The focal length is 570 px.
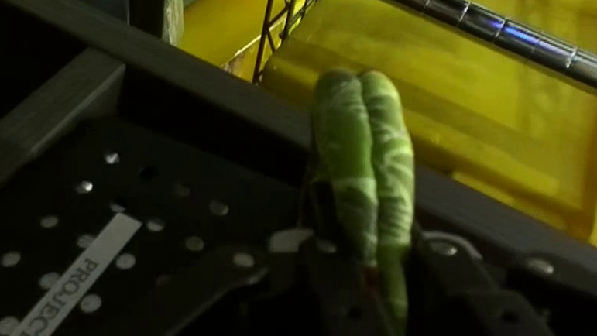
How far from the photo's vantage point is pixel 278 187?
26.3 centimetres

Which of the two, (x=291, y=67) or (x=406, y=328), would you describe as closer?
(x=406, y=328)

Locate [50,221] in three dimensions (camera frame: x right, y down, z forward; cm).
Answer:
(-10.2, 2.2, 22.6)

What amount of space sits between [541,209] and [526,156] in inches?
1.59

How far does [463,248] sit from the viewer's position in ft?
0.436

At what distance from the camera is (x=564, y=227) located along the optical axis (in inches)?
15.45

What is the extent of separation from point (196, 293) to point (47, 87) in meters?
0.205

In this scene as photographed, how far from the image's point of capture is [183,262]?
225 mm

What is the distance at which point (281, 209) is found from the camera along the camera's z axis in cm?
25.4

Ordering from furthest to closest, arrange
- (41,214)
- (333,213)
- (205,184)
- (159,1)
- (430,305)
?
(159,1)
(205,184)
(41,214)
(333,213)
(430,305)

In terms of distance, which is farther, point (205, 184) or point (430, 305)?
point (205, 184)

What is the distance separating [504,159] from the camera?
16.42 inches

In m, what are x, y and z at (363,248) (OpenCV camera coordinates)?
(0.014, 0.018, 0.128)

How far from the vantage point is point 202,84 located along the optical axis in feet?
0.958

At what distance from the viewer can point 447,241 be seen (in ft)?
0.444

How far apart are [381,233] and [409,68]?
0.352 metres

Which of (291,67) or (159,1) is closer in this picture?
(291,67)

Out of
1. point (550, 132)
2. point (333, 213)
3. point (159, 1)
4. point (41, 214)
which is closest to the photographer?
point (333, 213)

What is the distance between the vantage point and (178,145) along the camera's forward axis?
27.0 cm

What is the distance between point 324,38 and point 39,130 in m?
0.278

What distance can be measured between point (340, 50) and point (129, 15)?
0.251m

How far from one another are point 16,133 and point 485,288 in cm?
21.7

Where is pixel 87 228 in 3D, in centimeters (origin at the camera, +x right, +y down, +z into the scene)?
(-8.7, 2.5, 22.7)
